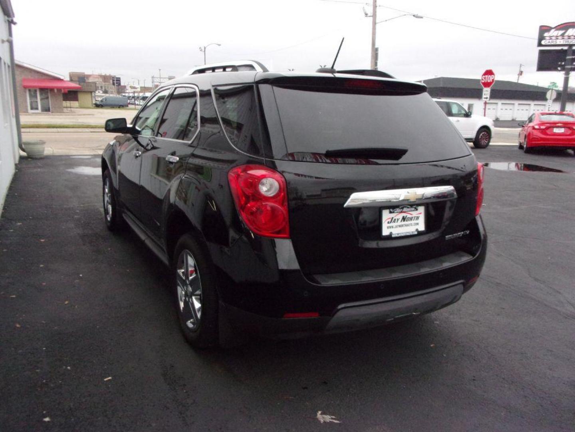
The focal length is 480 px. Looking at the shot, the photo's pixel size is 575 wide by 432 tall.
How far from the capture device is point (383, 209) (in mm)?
2598

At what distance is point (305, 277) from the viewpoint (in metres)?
2.46

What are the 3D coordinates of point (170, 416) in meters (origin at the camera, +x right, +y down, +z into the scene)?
(-0.61, 1.04, 2.49)

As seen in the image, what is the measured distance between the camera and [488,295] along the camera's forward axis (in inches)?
166

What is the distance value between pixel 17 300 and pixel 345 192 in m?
2.92

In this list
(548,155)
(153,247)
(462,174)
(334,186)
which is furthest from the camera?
(548,155)

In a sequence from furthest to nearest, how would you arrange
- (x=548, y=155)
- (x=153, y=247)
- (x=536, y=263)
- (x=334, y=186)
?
(x=548, y=155) > (x=536, y=263) > (x=153, y=247) > (x=334, y=186)

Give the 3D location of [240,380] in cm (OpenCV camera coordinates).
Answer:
(-28, 97, 283)

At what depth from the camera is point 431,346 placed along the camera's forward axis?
3.30 metres

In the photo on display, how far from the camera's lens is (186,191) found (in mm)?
3055

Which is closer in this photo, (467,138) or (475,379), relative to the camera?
(475,379)

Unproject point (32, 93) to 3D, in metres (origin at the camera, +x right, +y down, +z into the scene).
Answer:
(-23.21, -11.09, 43.34)

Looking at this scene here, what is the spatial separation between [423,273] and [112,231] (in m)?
4.24

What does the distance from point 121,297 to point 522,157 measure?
51.9 feet

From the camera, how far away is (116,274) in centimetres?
446

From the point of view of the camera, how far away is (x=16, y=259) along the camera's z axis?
4.79m

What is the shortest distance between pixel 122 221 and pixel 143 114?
1426 millimetres

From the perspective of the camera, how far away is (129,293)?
4043 millimetres

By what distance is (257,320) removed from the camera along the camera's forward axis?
2.52 metres

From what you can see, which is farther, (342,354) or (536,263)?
(536,263)

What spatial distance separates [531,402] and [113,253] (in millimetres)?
4069

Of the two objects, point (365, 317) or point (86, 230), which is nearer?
point (365, 317)

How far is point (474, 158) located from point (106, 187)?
14.0 feet
